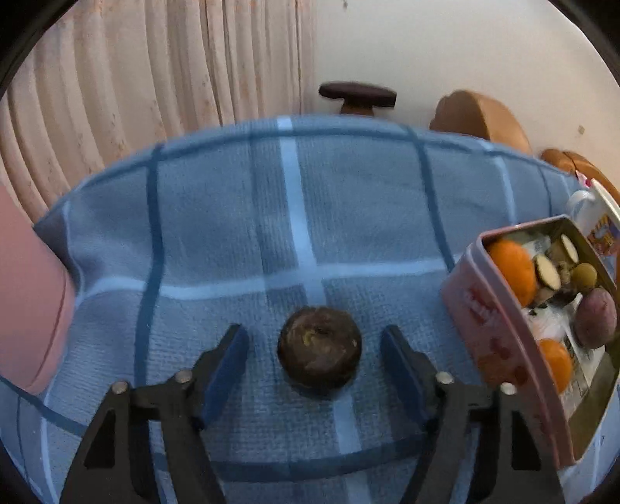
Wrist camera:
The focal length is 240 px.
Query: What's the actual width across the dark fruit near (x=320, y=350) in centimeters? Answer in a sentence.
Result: The width across the dark fruit near (x=320, y=350) works out to 3.9cm.
